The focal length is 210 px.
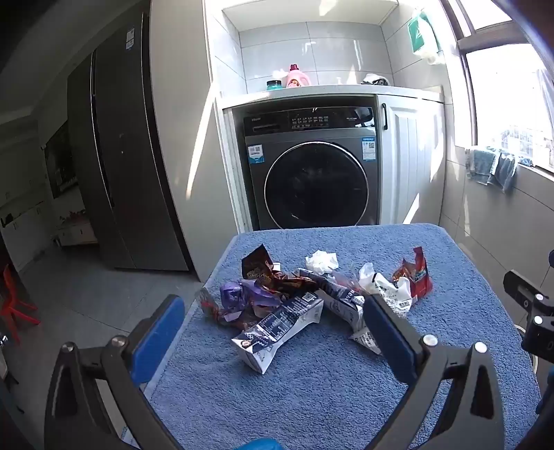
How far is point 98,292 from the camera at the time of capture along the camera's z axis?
1.196m

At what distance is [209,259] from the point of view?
1.125m

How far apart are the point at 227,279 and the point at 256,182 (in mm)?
644

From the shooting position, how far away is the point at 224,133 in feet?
2.806

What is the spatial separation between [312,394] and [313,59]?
5.718ft

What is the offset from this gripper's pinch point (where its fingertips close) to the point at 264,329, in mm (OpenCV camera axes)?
(-12, 86, 118)

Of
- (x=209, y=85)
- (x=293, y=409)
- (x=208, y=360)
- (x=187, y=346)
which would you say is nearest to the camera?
(x=293, y=409)

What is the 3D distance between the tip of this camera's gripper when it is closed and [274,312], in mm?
152

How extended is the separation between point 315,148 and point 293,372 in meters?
0.833

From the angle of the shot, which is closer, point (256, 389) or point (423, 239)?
point (256, 389)

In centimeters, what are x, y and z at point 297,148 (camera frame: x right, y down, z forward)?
(10.0, -36.3, 85.5)

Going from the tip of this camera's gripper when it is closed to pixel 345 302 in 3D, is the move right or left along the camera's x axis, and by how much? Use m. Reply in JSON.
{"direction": "right", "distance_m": 0.092}

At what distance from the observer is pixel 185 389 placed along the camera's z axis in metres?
0.205

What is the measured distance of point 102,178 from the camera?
1042 millimetres

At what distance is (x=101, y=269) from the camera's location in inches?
58.57

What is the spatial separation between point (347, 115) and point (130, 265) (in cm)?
171.1

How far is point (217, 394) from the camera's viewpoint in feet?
0.657

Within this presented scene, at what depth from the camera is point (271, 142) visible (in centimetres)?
87.2

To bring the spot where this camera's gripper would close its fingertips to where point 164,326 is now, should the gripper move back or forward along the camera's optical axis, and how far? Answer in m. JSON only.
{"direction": "back", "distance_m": 0.049}

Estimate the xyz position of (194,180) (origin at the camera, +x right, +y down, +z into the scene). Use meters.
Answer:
(-0.369, -0.248, 0.924)

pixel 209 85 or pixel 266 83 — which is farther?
pixel 266 83

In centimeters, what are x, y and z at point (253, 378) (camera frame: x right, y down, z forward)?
(-2.6, 18.2, 22.2)

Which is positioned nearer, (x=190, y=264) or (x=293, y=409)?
(x=293, y=409)

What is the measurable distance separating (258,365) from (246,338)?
36 millimetres

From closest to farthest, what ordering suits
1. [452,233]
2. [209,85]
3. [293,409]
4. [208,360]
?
[293,409] < [208,360] < [209,85] < [452,233]

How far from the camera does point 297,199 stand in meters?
0.960

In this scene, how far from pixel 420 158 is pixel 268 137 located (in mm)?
750
